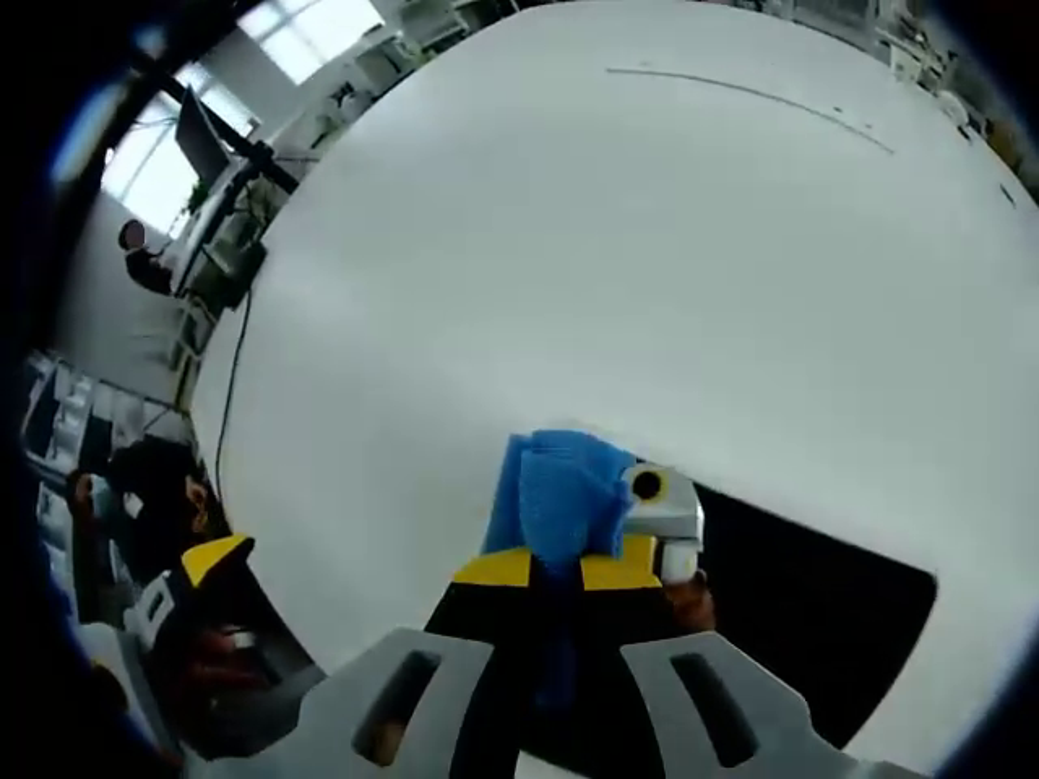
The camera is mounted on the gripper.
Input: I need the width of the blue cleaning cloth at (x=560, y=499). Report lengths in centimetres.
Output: The real width of the blue cleaning cloth at (x=560, y=499) is roughly 4.3 centimetres.
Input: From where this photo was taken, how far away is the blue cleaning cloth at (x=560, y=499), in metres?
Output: Relative to the camera, the blue cleaning cloth at (x=560, y=499) sits at a depth of 0.102 metres.
